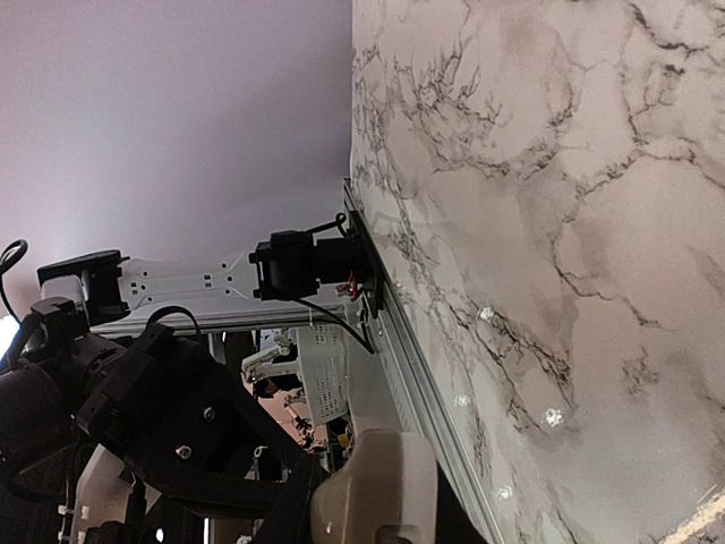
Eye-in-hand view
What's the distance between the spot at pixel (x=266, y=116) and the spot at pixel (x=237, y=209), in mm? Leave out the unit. 183
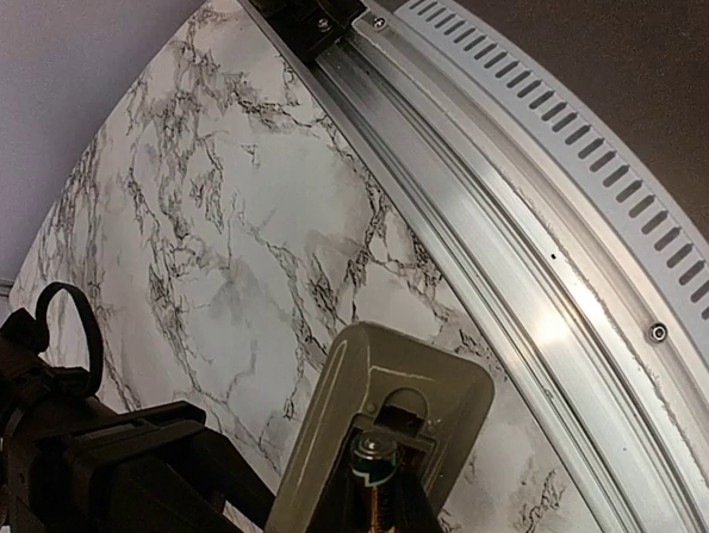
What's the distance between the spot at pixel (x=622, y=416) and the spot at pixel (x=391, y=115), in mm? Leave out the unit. 224
